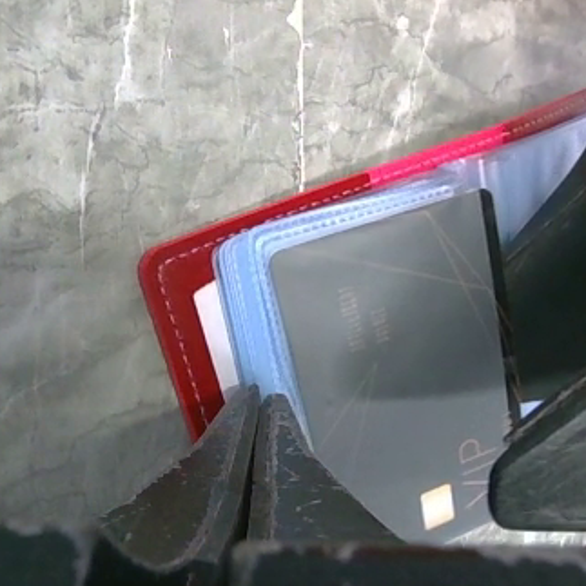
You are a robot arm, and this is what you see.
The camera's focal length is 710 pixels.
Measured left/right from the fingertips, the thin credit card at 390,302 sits 2.8 centimetres to the right.
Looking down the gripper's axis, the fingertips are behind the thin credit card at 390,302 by 2.2 centimetres.
